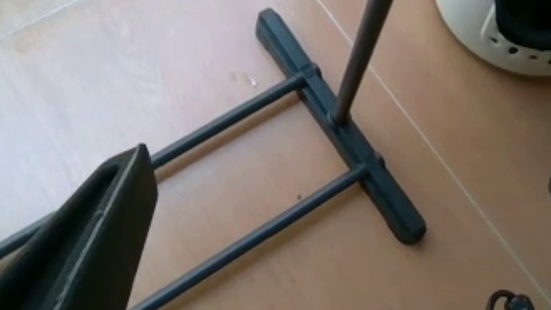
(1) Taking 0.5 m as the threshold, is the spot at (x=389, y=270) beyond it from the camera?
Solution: yes
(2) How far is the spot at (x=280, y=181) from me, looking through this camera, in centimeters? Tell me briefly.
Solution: The camera is separated from the spot at (x=280, y=181) by 80.2 cm.
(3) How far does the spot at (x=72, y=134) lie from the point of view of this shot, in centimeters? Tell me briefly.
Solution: Relative to the camera, the spot at (x=72, y=134) sits at a depth of 83.0 cm.
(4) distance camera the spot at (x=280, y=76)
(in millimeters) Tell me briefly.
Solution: The camera sees the spot at (x=280, y=76) at a depth of 859 mm.
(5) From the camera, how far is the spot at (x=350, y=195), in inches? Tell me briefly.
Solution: The distance between the lens and the spot at (x=350, y=195) is 31.3 in.
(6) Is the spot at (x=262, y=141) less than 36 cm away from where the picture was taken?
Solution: no
